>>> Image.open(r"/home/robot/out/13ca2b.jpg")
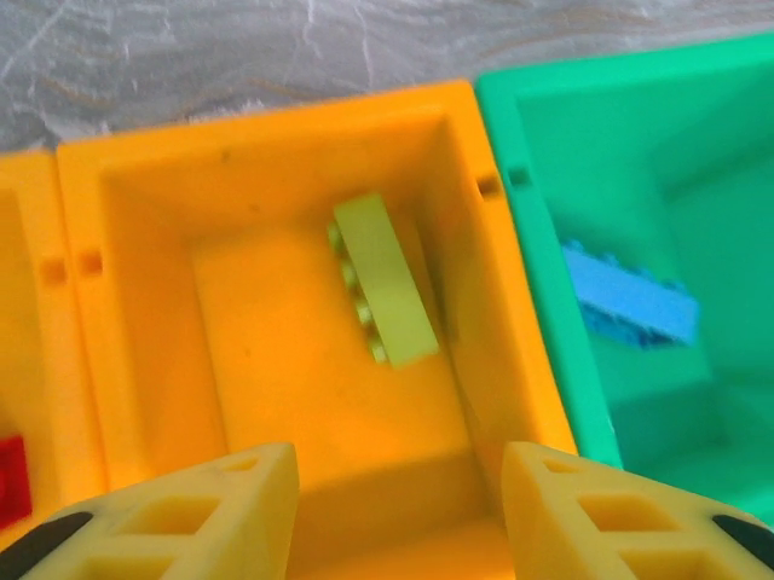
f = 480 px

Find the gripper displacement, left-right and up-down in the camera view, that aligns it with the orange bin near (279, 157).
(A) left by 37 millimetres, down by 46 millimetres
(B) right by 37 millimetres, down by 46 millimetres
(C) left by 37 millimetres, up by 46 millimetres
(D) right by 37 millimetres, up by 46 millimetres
C

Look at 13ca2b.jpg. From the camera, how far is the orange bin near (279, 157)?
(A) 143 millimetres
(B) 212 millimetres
A

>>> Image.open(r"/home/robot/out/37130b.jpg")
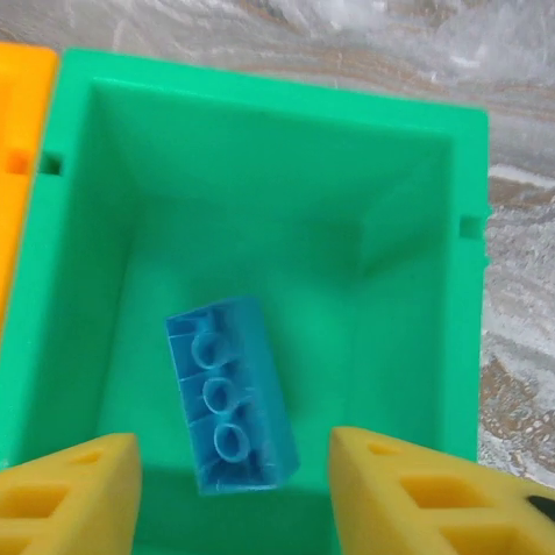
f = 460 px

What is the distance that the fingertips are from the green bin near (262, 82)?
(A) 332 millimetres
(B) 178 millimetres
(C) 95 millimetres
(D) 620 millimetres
C

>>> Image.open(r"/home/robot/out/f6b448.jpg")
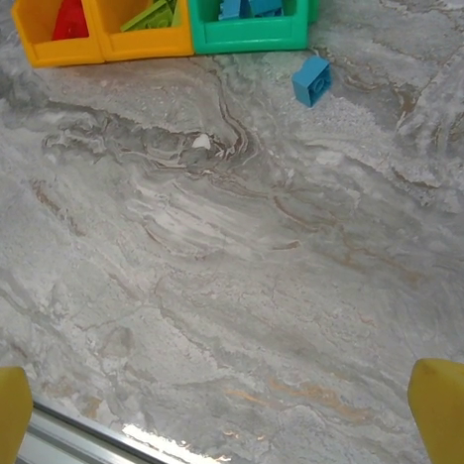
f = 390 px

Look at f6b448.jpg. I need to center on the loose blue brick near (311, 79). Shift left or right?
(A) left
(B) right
B

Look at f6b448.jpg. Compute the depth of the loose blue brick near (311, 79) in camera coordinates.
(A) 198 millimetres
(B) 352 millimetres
B

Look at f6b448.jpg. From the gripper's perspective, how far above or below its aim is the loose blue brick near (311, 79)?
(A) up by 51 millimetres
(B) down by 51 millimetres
A

